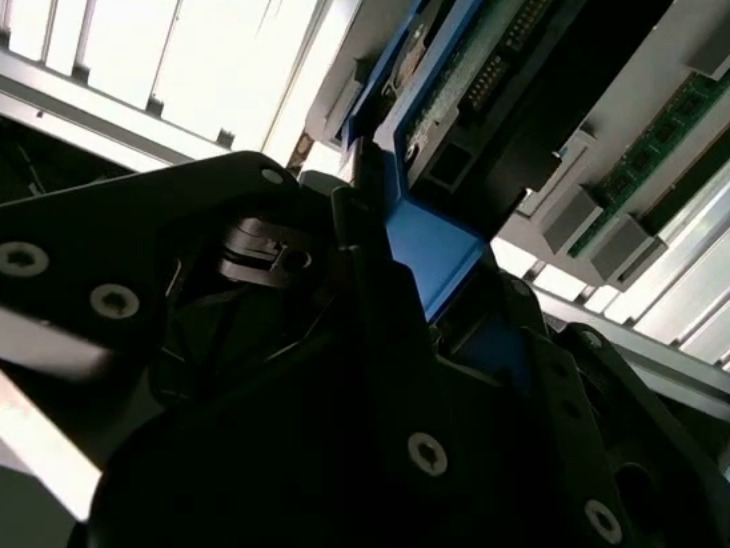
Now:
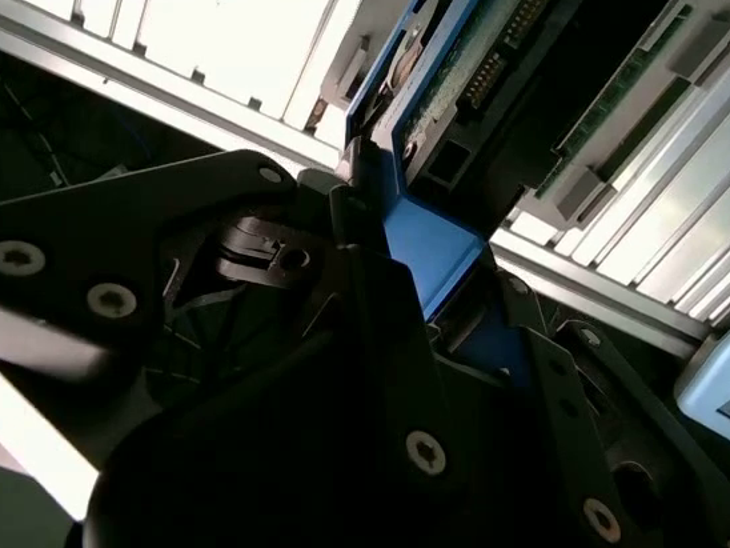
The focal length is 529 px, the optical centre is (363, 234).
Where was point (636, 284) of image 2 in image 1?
[679, 343]
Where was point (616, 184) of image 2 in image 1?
[662, 234]
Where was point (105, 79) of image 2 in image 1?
[41, 112]
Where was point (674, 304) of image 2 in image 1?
[723, 365]
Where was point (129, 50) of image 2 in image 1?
[69, 76]
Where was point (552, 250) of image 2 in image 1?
[581, 306]
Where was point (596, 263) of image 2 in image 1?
[633, 320]
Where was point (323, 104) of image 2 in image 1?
[308, 140]
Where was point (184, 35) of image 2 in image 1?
[135, 58]
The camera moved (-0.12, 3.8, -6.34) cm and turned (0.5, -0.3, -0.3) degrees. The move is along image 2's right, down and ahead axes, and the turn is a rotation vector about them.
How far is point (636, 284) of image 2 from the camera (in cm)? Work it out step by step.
In image 1: (679, 343)
Lens distortion: small
Without the rotation = (679, 343) rotated by (-0.5, 0.3, 0.3) degrees = (683, 350)
Disparity in y = 350 − 284 = 66 px
Pixels from centre = 350 − 234 = 116 px
Depth = (focal length × move down − pixels from centre × move ahead) / disparity = (529 × 3.8 − 116 × (-6.34)) / 66 = (2010.2 − (-735.44)) / 66 = 2745.64 / 66 = 41.6 cm
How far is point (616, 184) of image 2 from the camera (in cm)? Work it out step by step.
In image 1: (662, 234)
Lens distortion: small
Without the rotation = (662, 234) rotated by (-0.5, 0.3, 0.3) degrees = (666, 240)
Disparity in y = 240 − 184 = 56 px
Pixels from centre = 240 − 234 = 6 px
Depth = (focal length × move down − pixels from centre × move ahead) / disparity = (529 × 3.8 − 6 × (-6.34)) / 56 = (2010.2 − (-38.04)) / 56 = 2048.24 / 56 = 36.6 cm
